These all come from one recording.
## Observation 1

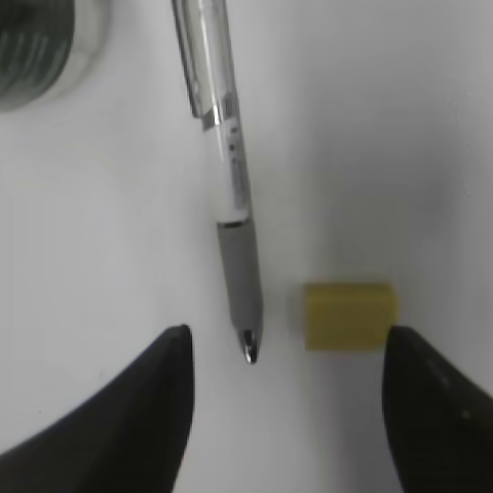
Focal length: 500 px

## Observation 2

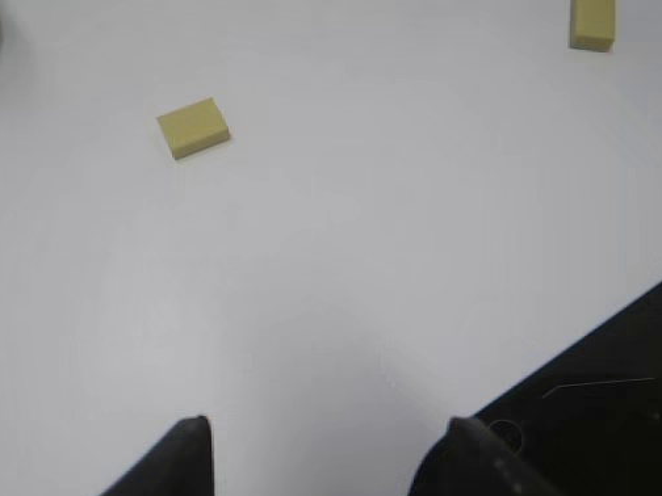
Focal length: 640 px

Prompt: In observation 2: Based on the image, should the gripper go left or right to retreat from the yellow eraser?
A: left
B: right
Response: B

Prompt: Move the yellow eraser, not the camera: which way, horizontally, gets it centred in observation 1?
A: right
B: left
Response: B

